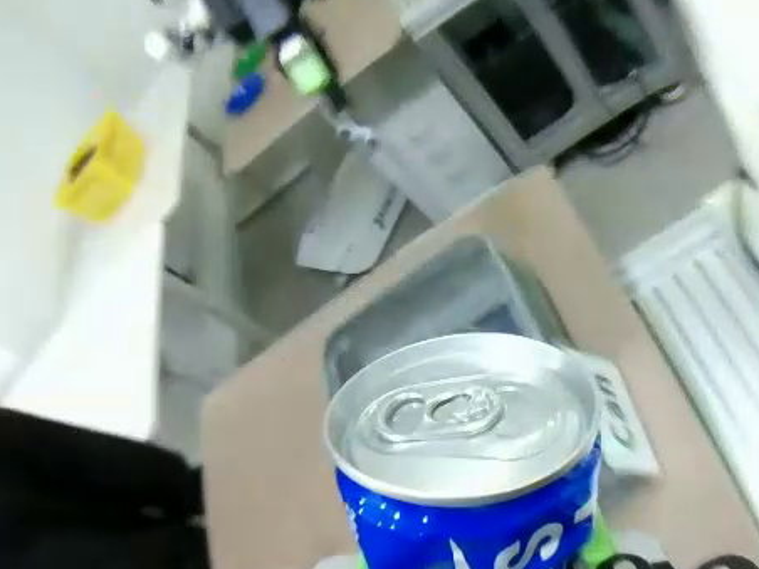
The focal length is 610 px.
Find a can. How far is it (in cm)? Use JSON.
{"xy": [462, 440], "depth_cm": 10.8}
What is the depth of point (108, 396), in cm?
106.5
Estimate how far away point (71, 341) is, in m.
1.321
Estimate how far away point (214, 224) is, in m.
2.650
